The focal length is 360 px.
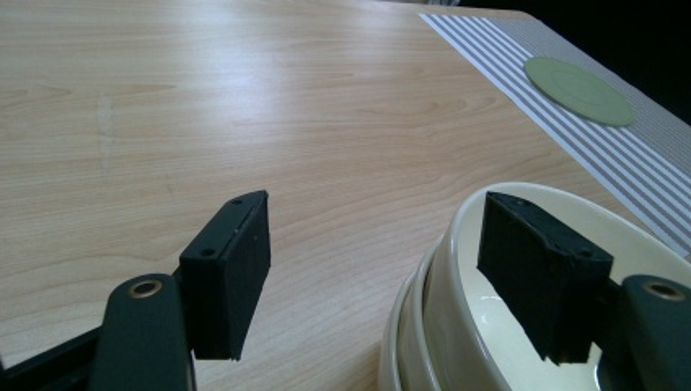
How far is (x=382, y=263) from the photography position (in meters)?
0.23

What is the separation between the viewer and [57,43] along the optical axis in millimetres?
292

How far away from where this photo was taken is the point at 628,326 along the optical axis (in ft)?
0.19

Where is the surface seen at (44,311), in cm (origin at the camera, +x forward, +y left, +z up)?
(16.8, 14.4, -5.6)

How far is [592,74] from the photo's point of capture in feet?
1.80

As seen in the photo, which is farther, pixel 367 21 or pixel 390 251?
pixel 367 21

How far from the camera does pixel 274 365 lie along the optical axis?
7.02 inches

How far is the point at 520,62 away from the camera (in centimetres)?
51.5

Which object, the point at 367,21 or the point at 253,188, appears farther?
the point at 367,21

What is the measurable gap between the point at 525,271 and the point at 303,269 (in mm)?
154

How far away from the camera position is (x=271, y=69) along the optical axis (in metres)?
0.34

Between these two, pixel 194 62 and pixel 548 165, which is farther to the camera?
pixel 548 165

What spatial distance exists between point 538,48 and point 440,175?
42.1cm

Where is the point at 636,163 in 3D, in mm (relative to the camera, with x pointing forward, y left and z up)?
(406, -337, 37)

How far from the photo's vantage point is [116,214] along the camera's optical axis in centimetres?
20.8

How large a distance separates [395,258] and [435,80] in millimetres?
259

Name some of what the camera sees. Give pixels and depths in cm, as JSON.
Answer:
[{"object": "plate", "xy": [579, 90], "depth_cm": 49.2}]

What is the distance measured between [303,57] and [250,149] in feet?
0.51
